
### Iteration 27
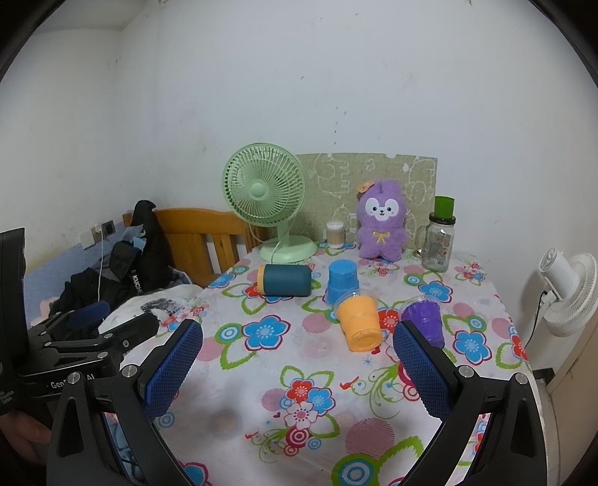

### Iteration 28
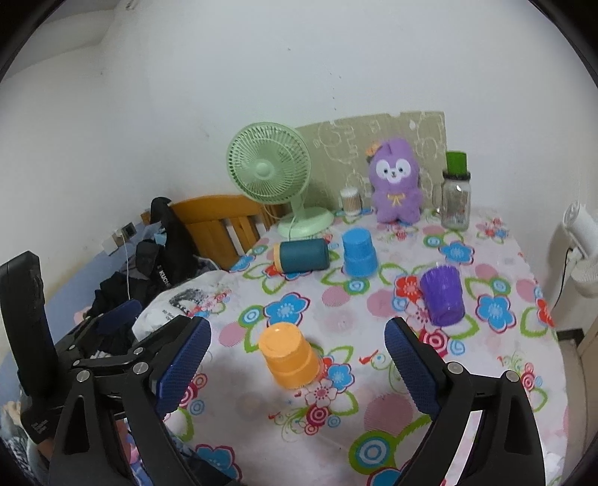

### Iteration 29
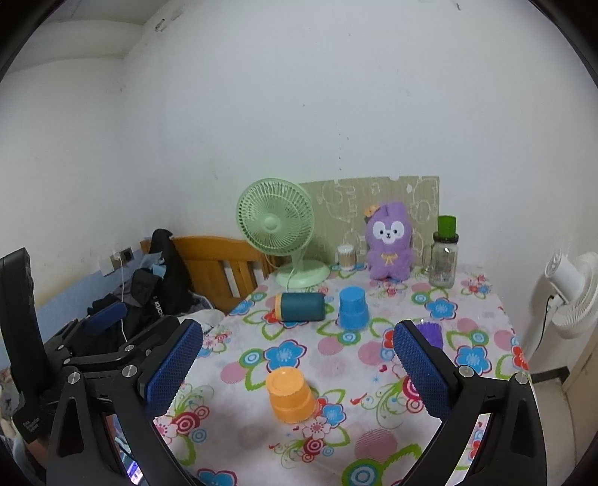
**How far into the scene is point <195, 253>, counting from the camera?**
approximately 40.2 inches

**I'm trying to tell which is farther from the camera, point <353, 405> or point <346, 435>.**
point <353, 405>

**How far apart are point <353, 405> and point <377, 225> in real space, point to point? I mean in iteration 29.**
approximately 19.0 inches

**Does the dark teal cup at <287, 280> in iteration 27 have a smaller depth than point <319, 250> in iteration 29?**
yes

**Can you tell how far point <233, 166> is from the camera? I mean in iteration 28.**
approximately 21.4 inches

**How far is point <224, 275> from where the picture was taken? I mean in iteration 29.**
approximately 40.3 inches

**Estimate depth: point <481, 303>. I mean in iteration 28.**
approximately 11.2 inches

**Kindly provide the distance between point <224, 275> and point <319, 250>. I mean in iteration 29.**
approximately 18.8 inches

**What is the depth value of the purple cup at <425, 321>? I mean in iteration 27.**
approximately 11.6 inches

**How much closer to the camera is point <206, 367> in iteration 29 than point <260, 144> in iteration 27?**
3.0 inches

